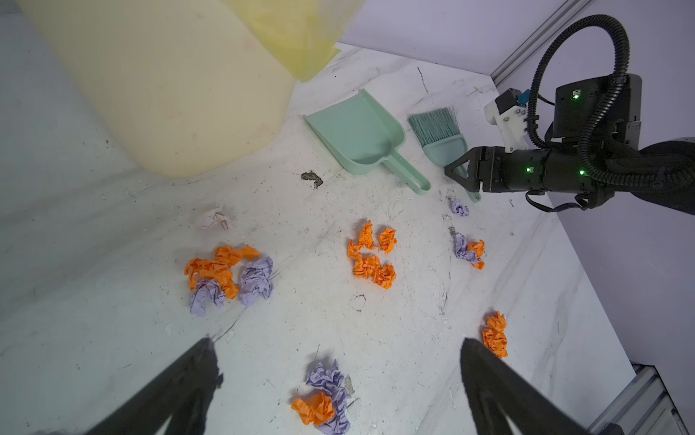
the spot at pixel [310, 332] camera distance	11.0 inches
Distance (the spot at pixel [182, 414], the spot at pixel [493, 382])	3.9 inches
the spot at pixel [493, 382] range from camera	3.0 inches
farther item, the spot at pixel [298, 245] vs the spot at pixel [182, 414]	the spot at pixel [298, 245]
farther from viewpoint the spot at pixel [606, 373] vs the spot at pixel [66, 109]	the spot at pixel [606, 373]
